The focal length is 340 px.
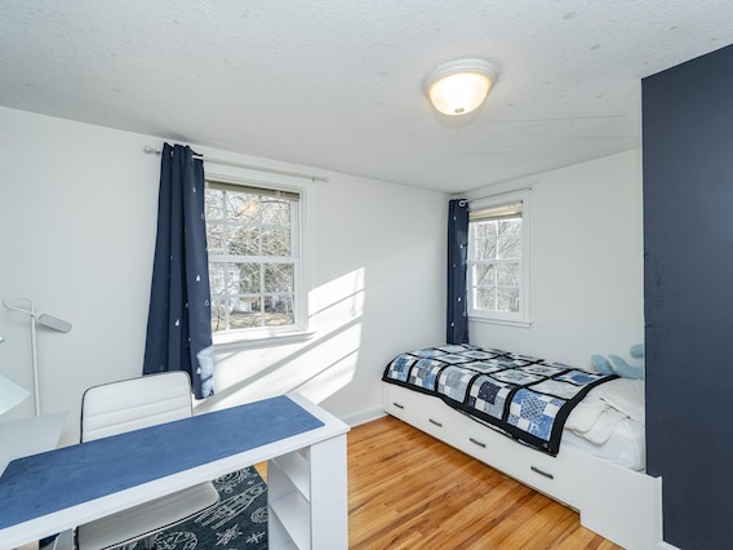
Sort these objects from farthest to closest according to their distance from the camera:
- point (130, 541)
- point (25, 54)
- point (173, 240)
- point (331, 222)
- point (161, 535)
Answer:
point (331, 222), point (173, 240), point (161, 535), point (25, 54), point (130, 541)

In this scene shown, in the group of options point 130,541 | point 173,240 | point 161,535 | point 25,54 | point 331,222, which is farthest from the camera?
point 331,222

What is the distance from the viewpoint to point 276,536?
5.51 feet

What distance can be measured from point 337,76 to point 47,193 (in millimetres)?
1855

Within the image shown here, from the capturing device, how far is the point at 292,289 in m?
3.04

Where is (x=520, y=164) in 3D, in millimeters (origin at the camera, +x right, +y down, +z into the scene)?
(1343, -958, 2918)

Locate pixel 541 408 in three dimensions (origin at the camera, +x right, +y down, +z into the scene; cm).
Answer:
(112, 85, 215)

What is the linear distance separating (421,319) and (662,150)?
2562 millimetres

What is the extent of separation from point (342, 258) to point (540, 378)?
191 centimetres

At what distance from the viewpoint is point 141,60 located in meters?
1.56

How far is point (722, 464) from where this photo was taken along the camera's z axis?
4.57 feet

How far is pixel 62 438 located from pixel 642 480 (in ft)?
10.7

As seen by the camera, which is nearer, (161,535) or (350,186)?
(161,535)

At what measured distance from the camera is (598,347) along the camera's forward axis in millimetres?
2778

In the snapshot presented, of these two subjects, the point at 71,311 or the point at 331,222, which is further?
the point at 331,222

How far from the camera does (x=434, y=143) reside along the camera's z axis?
2465 millimetres

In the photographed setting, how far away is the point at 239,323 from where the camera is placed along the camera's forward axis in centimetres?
282

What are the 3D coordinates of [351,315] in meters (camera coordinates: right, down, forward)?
(-0.13, 0.38, 3.25)

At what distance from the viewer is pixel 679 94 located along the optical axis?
1510 millimetres

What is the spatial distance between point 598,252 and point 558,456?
5.51 ft

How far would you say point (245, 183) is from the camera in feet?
9.14

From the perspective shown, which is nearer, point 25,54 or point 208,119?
point 25,54

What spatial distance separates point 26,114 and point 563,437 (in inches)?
144
